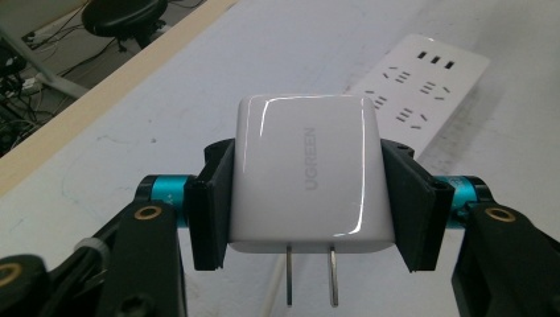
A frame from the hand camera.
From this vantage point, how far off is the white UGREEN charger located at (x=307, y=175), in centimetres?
9.5 cm from the camera.

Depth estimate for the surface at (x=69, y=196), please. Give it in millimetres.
The depth is 279 mm.

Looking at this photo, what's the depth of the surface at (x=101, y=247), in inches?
About 2.8 in from the camera.

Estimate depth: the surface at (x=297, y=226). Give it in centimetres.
8.9 cm, roughly.

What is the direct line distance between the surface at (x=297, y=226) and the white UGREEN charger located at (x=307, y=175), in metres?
It's about 0.017 m.

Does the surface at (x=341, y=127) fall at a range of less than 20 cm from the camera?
yep

